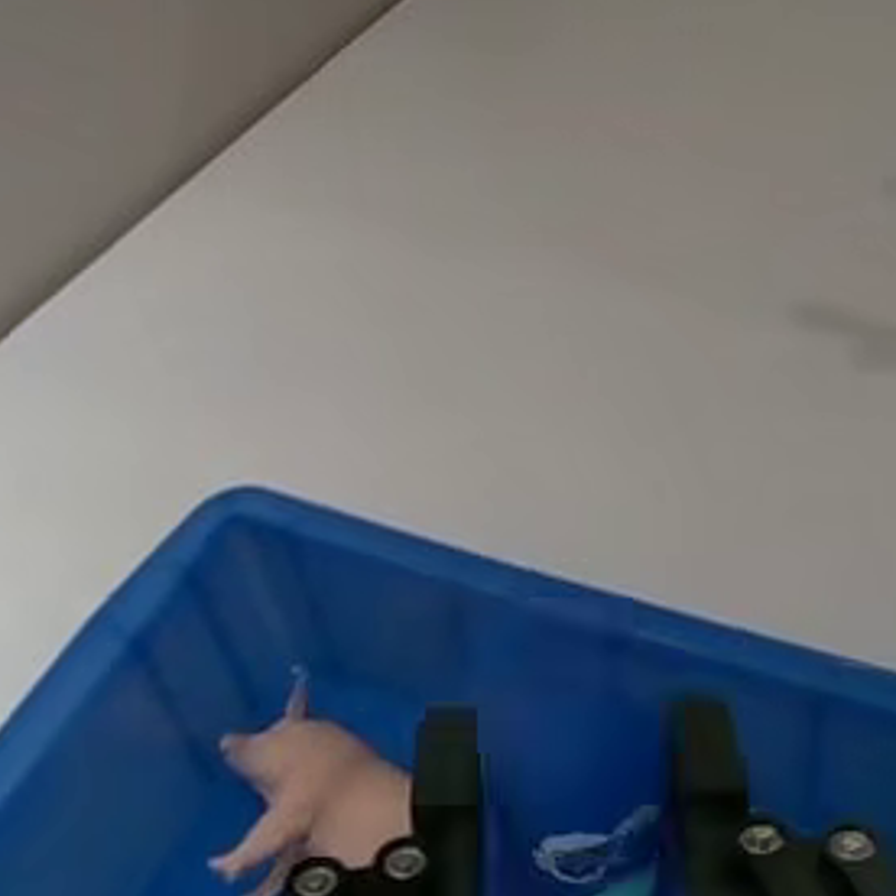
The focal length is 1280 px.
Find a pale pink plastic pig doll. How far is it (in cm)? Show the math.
Position in the image: (339, 800)
Edges: (212, 868), (365, 747)
Span in pixels = sqrt((365 - 212)^2 + (868 - 747)^2) = 195 px
Actual span: about 4.6 cm
Depth = focal length * actual span / span in pixels = 1280 * 4.6 / 195 = 30.2 cm
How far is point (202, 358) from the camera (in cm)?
50.9
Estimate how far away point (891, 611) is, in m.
0.37
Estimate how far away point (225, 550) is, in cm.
34.0
